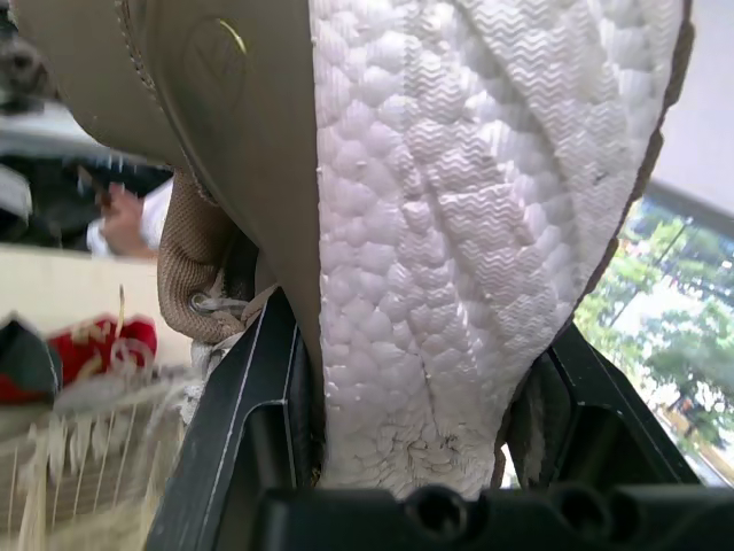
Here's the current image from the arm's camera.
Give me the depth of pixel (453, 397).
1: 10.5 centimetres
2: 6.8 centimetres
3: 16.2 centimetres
2
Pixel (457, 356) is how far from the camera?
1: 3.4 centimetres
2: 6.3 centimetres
2
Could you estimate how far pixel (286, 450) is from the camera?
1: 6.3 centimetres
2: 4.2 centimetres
1
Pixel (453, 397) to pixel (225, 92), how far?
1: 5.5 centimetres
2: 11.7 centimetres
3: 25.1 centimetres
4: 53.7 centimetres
1
